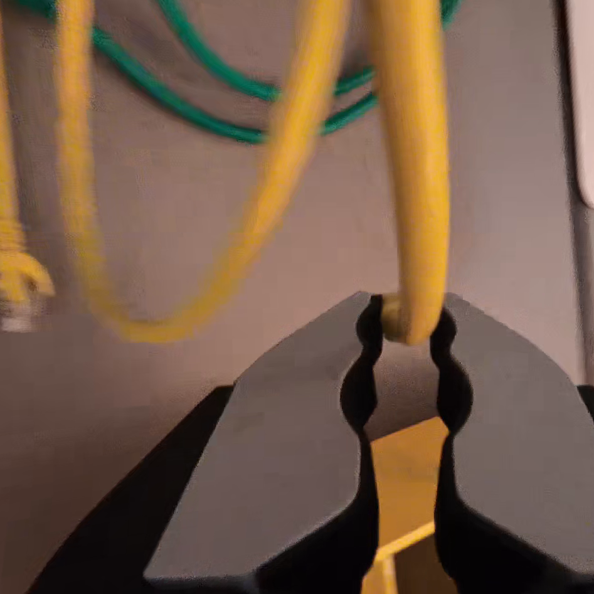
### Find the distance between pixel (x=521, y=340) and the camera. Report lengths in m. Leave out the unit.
0.099

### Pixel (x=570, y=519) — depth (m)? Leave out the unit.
0.061

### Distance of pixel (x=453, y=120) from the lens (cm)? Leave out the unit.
29.2

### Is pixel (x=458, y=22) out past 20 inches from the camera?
nope

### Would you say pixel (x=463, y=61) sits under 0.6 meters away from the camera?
yep

